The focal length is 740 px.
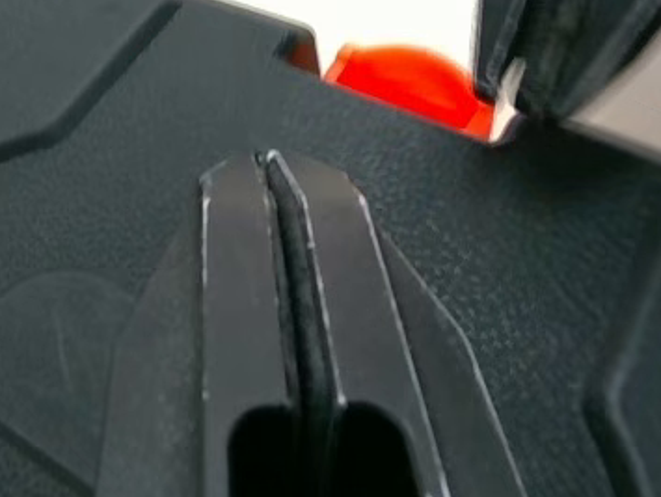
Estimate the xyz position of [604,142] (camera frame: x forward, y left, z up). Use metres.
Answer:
(0.123, -0.044, 0.017)

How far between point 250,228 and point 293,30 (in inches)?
3.01

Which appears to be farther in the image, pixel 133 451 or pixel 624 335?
pixel 624 335

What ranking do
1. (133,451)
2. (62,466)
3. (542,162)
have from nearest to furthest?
(133,451), (62,466), (542,162)

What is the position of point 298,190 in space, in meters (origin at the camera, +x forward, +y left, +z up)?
(0.078, 0.003, 0.006)

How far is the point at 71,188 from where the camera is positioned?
0.11 meters

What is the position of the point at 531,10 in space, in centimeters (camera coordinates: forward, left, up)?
(10.6, -2.9, 3.4)

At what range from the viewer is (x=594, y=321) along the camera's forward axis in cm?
10.2

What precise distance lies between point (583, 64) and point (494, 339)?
39 millimetres

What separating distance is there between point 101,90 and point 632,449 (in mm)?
95

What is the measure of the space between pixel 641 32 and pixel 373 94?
54 millimetres

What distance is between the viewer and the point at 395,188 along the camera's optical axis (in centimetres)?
11.4

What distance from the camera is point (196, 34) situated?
131 millimetres

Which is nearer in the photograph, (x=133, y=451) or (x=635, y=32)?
(x=133, y=451)

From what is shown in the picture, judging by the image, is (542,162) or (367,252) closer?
(367,252)

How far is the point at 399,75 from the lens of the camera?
0.14m

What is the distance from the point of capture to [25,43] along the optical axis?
0.13 meters

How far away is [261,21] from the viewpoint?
136mm

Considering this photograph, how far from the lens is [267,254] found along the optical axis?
0.222 feet

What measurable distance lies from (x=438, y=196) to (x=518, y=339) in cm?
2.5

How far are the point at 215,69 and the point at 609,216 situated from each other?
0.222ft

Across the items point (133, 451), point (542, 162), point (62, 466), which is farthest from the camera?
point (542, 162)

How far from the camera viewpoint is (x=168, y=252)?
0.07m
